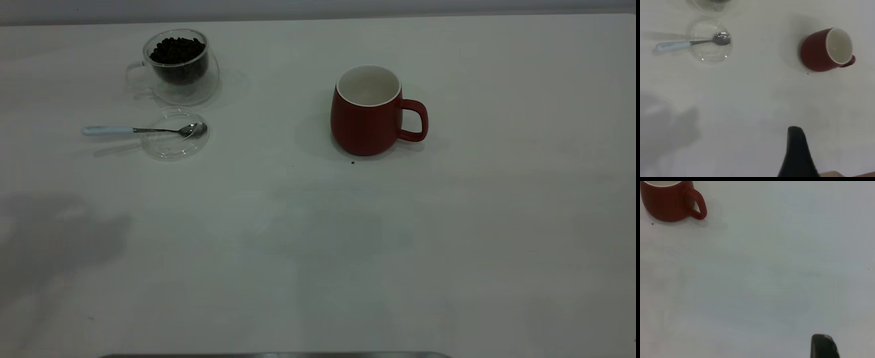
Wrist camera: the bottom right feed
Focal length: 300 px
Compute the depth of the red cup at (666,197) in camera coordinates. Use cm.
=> 52.5
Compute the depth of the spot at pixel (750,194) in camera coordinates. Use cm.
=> 63.9
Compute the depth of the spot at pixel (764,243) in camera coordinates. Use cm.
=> 57.8
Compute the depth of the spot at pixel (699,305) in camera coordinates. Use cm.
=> 50.1
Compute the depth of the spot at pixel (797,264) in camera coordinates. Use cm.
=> 56.1
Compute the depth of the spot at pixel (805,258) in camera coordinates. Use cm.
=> 57.0
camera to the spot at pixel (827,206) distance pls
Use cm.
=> 64.1
